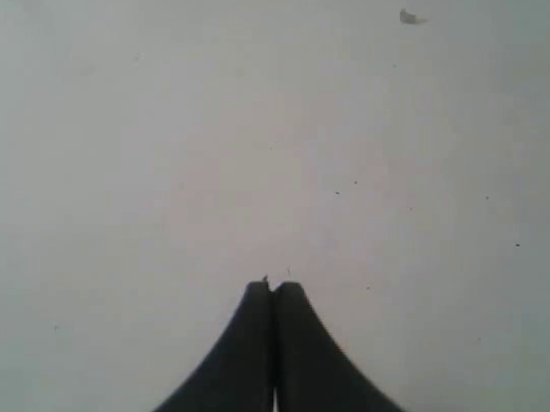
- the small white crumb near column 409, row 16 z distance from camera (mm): 485
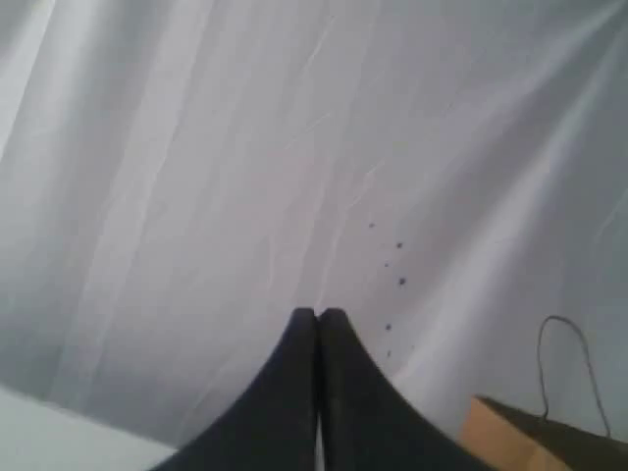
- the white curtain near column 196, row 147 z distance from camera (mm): 770
